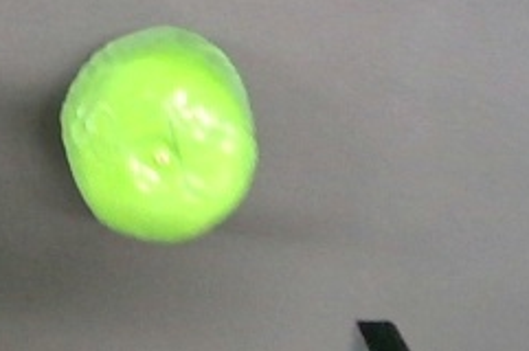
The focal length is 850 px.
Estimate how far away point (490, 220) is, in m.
0.352
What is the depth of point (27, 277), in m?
0.352
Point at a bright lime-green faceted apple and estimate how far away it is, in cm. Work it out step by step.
Location: (156, 112)
Endpoints: (68, 159), (251, 113)
Size in pixels = √((251 − 68)² + (159 − 113)²) = 189 px
Real size ≈ 6.3 cm
Depth = focal length × real size / size in pixels = 850 × 6.3 / 189 = 28.3 cm
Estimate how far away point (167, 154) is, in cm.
27.2
